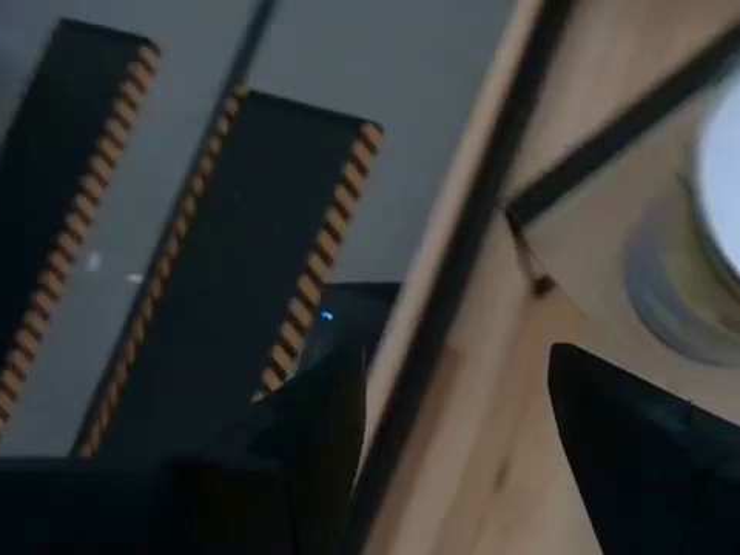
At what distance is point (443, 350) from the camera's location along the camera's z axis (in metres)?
0.34

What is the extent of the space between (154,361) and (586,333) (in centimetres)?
136.7

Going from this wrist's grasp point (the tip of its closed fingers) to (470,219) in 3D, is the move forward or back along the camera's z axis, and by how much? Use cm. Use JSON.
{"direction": "forward", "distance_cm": 22.6}

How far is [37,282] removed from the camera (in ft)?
5.41

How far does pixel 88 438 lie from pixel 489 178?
152.7 cm

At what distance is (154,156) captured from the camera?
5.210 feet

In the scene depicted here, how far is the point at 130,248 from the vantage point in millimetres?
1554

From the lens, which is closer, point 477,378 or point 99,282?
point 477,378

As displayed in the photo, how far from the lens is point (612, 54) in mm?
330

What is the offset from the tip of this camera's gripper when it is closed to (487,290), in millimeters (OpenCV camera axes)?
(58, -11, 224)

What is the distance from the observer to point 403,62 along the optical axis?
4.419 feet

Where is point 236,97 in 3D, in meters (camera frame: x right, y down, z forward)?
(-0.385, -0.525, 1.509)

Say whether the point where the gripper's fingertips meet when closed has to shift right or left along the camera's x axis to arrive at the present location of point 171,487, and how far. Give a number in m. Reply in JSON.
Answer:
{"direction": "left", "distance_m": 0.036}

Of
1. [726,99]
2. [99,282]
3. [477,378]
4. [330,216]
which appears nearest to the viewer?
[726,99]

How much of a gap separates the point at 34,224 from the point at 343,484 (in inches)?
76.40

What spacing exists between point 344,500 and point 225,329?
1.35m

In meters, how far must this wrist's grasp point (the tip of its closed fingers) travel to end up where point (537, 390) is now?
0.23

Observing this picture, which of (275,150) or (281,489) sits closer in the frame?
(281,489)

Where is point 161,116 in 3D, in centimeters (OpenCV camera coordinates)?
(-63.9, -49.7, 161.2)

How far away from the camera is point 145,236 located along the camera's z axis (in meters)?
1.54

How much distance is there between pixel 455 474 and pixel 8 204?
1927 millimetres

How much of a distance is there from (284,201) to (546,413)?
117.0 cm

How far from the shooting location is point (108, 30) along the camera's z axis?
5.735 ft

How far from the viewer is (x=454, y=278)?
331 mm

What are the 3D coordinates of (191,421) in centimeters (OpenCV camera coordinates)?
(-46.6, 38.1, 136.7)

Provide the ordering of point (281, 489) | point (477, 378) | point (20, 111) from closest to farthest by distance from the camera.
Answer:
point (281, 489), point (477, 378), point (20, 111)
